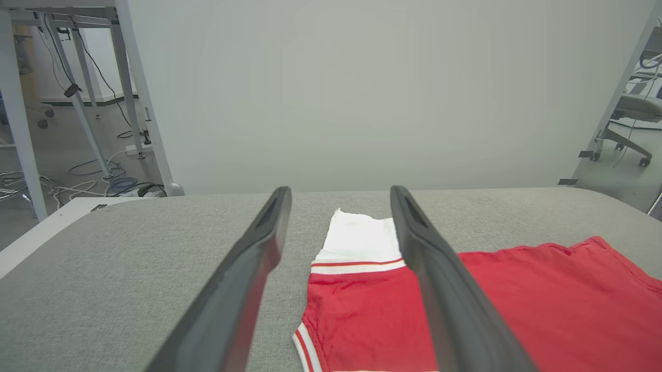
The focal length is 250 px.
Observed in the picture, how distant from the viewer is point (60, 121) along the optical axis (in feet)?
6.671

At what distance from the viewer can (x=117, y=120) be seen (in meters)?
2.055

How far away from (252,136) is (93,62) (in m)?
2.516

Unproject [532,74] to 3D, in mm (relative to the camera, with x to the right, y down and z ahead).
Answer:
(494, -253, 603)

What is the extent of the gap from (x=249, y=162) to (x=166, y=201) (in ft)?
0.888

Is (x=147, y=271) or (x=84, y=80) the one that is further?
(x=84, y=80)

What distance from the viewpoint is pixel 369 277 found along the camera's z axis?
28.5 centimetres

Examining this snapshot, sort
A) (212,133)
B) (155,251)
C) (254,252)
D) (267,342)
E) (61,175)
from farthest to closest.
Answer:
1. (61,175)
2. (212,133)
3. (155,251)
4. (267,342)
5. (254,252)

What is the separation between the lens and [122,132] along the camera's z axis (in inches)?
71.58

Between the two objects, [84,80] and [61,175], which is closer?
[61,175]

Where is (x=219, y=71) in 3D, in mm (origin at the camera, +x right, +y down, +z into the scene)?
(-262, -247, 581)

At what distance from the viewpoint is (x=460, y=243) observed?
0.351 m

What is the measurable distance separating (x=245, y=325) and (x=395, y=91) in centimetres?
63.0

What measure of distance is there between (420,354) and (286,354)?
118 millimetres

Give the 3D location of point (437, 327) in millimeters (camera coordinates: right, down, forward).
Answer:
(27, 39, 64)

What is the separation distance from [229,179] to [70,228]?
14.46 inches

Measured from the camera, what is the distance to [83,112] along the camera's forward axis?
3.543 ft

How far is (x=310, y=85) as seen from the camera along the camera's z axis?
1.979ft

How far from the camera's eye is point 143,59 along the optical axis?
0.562 m

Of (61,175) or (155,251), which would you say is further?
(61,175)

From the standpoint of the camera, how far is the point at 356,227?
365 millimetres

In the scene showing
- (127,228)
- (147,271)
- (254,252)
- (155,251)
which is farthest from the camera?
(127,228)

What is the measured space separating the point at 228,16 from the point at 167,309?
556 millimetres
